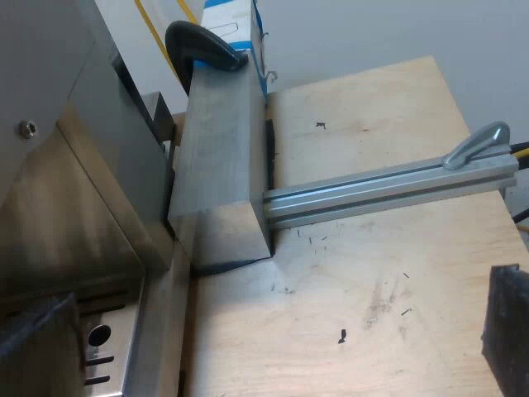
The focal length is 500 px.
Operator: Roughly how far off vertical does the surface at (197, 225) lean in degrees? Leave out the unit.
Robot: 1
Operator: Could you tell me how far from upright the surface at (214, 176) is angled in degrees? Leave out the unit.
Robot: 89
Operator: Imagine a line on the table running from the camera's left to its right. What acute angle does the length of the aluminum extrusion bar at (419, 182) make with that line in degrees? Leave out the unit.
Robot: 1
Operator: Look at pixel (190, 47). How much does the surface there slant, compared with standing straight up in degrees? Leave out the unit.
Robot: 3
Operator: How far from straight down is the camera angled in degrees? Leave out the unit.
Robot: 49
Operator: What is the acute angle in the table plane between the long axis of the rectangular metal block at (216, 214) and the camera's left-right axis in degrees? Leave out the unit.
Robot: 90
